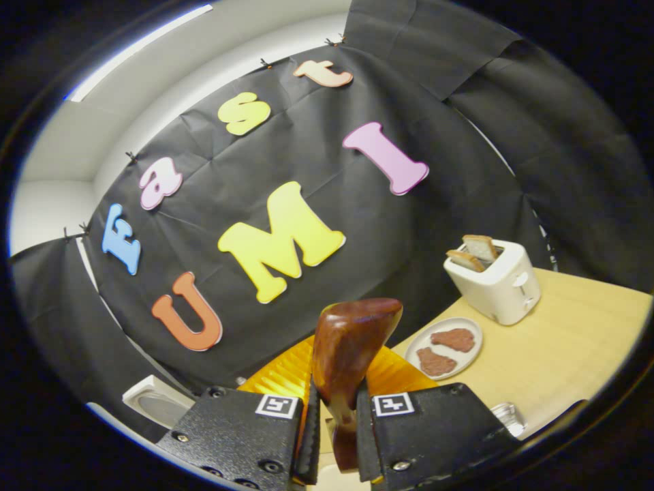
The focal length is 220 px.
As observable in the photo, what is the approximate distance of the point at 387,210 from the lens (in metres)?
0.661

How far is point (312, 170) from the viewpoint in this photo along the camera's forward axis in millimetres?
692

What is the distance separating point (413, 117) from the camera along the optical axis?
0.659m

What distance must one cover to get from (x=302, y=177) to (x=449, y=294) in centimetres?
66.4

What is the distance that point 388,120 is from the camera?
0.663m

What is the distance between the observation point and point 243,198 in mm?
695

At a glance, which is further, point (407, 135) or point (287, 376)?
point (407, 135)

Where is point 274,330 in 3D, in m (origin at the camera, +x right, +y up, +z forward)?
(-0.175, -0.314, 0.656)

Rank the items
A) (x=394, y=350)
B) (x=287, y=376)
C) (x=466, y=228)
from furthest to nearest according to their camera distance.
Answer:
(x=466, y=228) → (x=394, y=350) → (x=287, y=376)

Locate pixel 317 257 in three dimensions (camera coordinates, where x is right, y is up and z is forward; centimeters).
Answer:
(-2.8, -4.2, 67.6)

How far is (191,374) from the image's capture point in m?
0.605

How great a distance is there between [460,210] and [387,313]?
0.740m

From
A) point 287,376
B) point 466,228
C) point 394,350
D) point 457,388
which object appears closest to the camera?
point 457,388

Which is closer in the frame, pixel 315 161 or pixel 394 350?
pixel 394 350

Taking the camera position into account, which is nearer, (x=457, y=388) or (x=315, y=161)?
(x=457, y=388)

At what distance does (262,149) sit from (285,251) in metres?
0.427

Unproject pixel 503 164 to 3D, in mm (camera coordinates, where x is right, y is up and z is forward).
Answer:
(733, 395, 627)

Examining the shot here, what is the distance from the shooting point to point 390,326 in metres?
0.072

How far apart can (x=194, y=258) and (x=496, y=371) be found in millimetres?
917

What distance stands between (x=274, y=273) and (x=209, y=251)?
0.251m

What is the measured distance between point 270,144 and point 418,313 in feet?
2.743

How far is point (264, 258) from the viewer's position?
0.683 meters

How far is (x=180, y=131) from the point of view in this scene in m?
0.690
